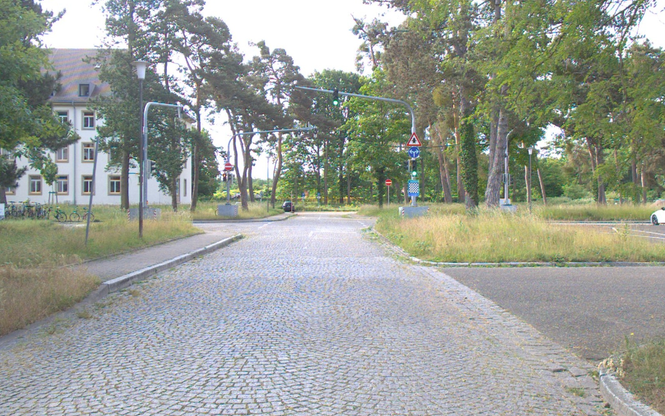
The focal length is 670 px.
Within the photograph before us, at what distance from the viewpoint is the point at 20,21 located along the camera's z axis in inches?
356

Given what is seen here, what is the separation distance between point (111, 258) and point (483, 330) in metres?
10.9

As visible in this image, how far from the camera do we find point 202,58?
52413 mm

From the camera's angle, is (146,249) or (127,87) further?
(127,87)

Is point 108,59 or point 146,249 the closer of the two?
point 146,249

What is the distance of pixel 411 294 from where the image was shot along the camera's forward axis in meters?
11.0

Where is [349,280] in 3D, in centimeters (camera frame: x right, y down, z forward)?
(32, 130, 1242)

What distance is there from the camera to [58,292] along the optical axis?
32.1ft

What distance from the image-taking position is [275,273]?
45.3ft

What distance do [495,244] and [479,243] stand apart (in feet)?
2.33

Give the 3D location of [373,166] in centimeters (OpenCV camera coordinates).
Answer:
(392, -374, 6277)

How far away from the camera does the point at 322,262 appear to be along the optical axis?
16067 millimetres

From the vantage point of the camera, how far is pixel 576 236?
64.6ft

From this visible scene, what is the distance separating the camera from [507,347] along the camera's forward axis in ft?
23.6

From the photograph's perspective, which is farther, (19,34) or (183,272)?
(183,272)

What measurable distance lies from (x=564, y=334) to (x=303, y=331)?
10.2ft

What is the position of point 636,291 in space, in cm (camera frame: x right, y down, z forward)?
(501, 132, 1092)

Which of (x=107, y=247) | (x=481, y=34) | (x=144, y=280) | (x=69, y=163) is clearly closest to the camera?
(x=481, y=34)

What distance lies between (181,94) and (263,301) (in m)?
42.7

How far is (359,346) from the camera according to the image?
23.7 feet

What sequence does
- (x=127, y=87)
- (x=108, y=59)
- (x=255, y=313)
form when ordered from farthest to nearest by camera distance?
(x=108, y=59) > (x=127, y=87) > (x=255, y=313)

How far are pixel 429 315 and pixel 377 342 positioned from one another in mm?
2018

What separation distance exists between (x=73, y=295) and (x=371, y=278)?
531 cm
